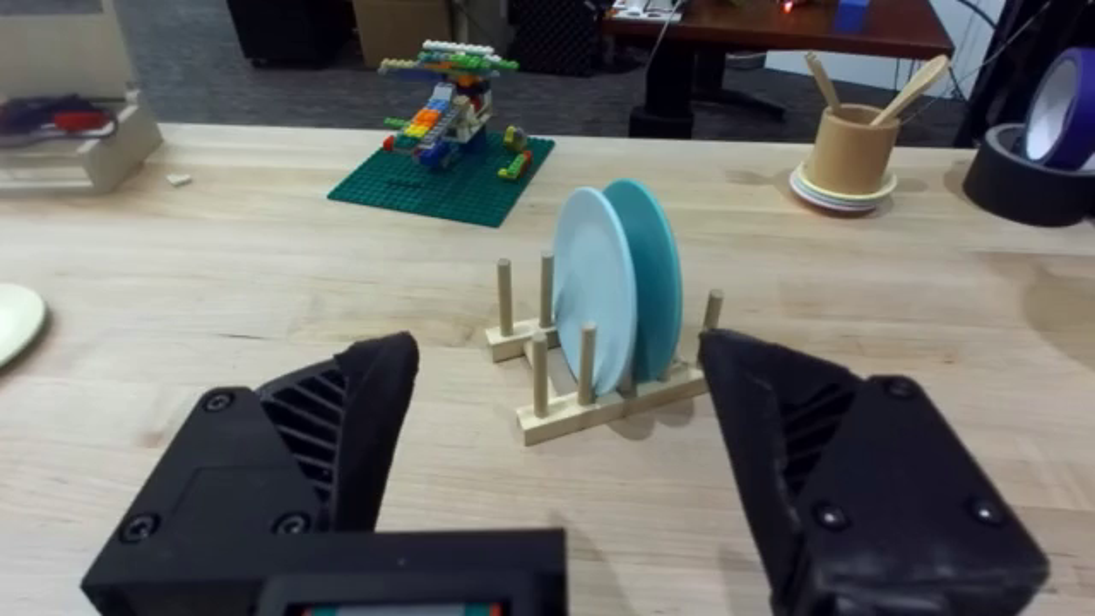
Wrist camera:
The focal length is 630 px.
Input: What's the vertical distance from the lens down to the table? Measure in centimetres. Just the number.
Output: 28.4
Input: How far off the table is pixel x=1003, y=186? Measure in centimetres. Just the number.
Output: 2.6
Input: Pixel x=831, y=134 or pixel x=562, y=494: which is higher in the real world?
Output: pixel x=831, y=134
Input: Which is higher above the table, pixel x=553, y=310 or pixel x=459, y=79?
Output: pixel x=459, y=79
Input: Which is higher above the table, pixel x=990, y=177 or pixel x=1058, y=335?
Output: pixel x=990, y=177
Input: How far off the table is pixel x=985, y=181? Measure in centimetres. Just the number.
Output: 2.1
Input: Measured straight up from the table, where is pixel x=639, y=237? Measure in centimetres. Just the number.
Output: 10.2
